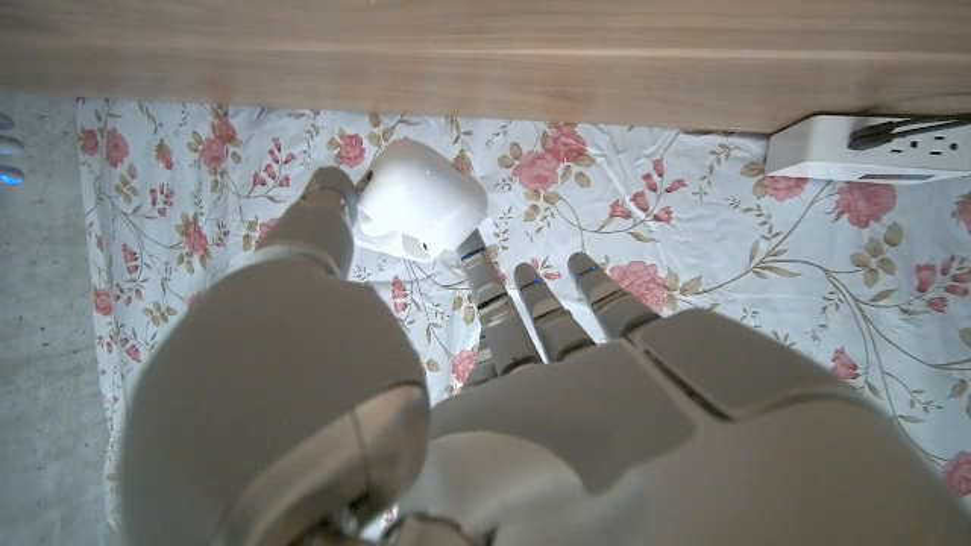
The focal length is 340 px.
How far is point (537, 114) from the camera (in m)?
0.430
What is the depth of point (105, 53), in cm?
41.0
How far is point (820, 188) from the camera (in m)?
0.397
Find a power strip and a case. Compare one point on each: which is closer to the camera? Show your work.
Power strip: pixel (871, 147), depth ~ 32.0 cm
Case: pixel (422, 203), depth ~ 12.4 cm
Depths: 12.4 < 32.0
Closer to the camera: case
